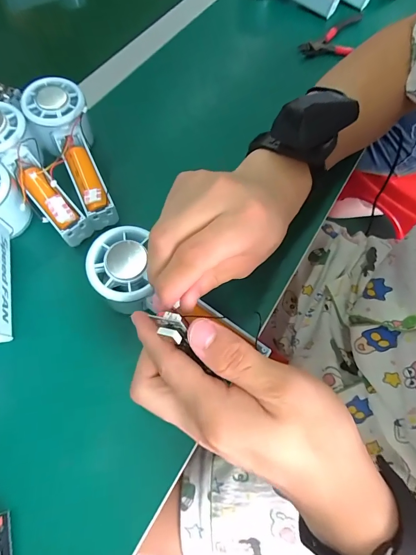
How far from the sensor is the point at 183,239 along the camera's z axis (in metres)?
0.19

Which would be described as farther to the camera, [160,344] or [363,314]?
[363,314]

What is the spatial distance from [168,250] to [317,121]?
5.52 inches

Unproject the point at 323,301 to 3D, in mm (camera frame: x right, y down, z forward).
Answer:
(154, 30, 443)

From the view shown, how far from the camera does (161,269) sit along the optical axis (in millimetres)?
193

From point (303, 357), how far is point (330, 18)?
48.6 cm

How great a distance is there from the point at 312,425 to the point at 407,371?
21.0 centimetres

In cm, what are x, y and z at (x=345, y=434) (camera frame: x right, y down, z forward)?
(6.9, 7.8, 17.3)

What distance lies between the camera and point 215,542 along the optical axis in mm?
385

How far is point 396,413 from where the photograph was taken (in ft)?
1.15

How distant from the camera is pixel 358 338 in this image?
365mm

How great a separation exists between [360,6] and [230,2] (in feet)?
0.64

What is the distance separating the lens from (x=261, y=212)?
19.0cm

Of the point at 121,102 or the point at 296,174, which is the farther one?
the point at 121,102

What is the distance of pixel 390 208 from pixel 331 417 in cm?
75.3

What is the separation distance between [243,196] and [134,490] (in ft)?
0.78

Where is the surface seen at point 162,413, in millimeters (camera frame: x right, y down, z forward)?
(-27, 80, 200)

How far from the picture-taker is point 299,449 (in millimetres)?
168

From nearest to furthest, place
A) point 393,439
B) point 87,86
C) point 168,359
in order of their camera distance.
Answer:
1. point 168,359
2. point 393,439
3. point 87,86

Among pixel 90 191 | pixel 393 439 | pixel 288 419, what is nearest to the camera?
pixel 288 419

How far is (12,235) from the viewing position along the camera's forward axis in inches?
11.58

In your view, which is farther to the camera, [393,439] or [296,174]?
[393,439]

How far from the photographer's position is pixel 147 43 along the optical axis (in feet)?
1.44
